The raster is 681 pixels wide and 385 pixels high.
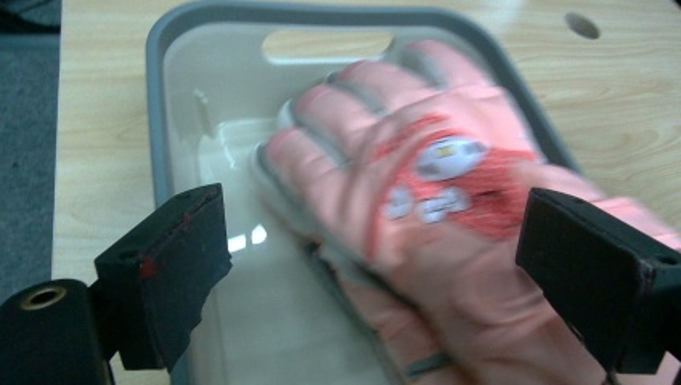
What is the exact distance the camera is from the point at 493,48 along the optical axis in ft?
0.700

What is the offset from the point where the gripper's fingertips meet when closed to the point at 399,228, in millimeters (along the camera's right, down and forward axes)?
(14, 7, 26)

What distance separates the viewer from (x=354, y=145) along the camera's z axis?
0.495 feet

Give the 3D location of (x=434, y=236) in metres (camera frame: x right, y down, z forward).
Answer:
(0.034, 0.016, 0.127)

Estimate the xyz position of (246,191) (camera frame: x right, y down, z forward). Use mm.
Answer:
(-60, -1, 223)

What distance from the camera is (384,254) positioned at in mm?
138

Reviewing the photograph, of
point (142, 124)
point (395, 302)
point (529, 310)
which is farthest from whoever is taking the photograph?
point (142, 124)

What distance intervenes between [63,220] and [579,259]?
23.7cm

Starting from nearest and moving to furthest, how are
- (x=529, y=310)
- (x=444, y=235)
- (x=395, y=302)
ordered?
(x=529, y=310) < (x=444, y=235) < (x=395, y=302)

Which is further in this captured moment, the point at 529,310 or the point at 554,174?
the point at 554,174

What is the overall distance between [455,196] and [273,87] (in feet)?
0.488

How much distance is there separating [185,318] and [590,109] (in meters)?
0.422

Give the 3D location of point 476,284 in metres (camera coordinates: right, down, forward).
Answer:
(0.042, 0.029, 0.109)

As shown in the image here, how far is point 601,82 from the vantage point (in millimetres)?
387

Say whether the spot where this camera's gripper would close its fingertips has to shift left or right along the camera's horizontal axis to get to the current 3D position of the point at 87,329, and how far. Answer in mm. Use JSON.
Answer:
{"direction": "left", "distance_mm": 46}

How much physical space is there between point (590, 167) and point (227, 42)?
320mm

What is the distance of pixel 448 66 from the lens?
167mm

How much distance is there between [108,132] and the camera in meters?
0.223

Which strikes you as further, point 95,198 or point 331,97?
point 95,198

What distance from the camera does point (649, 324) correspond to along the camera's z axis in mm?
64

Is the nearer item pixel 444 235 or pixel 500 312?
pixel 500 312

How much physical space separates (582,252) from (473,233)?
4.6 cm

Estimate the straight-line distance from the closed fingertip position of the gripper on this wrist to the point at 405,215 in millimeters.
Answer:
31

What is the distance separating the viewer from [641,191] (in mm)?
316

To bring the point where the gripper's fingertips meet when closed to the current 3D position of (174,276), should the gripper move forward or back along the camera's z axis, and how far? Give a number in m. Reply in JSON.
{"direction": "back", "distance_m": 0.047}

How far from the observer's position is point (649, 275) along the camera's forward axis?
61 mm

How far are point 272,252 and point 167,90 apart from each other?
0.104 metres
